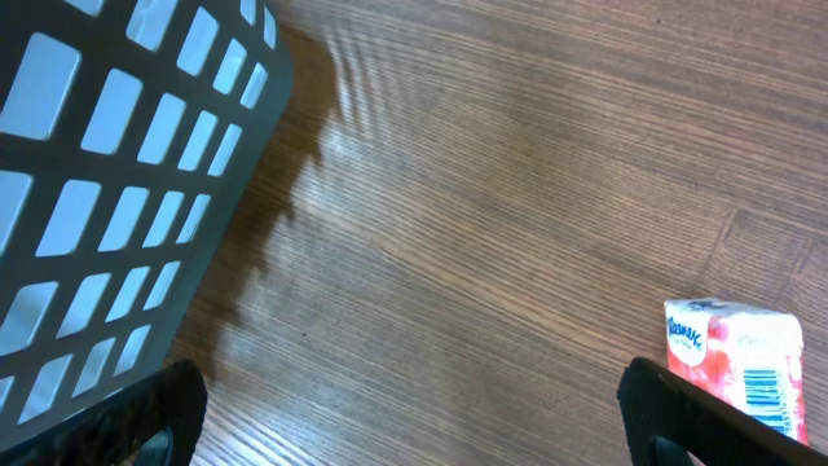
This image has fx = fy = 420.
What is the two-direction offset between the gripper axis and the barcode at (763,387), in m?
right: 0.135m / down: 0.051m
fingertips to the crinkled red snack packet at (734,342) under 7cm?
no
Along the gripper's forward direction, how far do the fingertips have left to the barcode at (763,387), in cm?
4.7cm
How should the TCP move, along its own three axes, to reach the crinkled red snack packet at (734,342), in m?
right: 0.126m / down: 0.038m / forward: 0.057m
